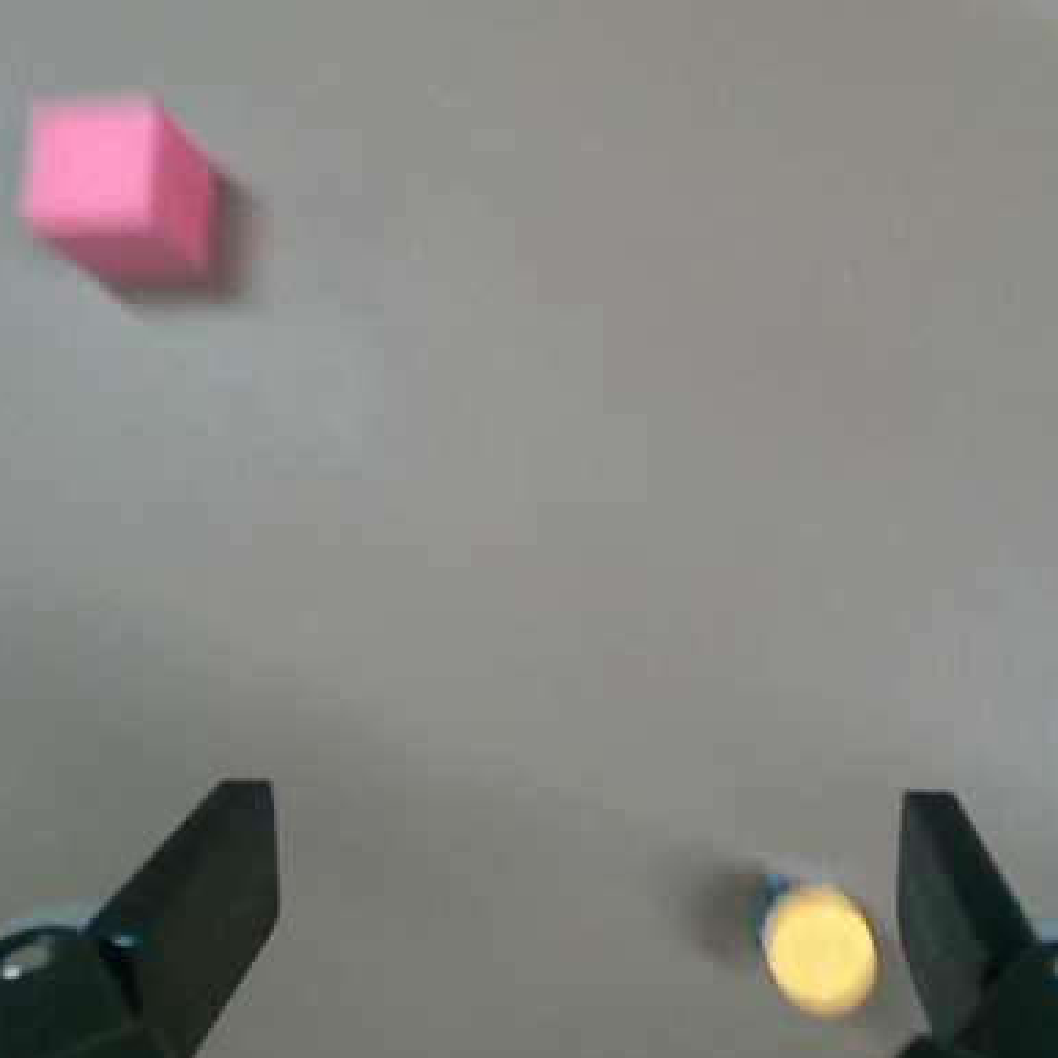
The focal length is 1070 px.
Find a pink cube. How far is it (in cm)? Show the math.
Position in the image: (119, 187)
Edge pixels: (116, 97), (116, 280)
Size in the image = 280 - 97 = 183 px
Actual size ~ 8.8 cm
Distance = focal length * actual size / size in the image = 1070 * 8.8 / 183 = 51.5 cm
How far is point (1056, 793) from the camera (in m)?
0.459
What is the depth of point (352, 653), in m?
0.484
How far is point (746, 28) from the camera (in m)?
0.550
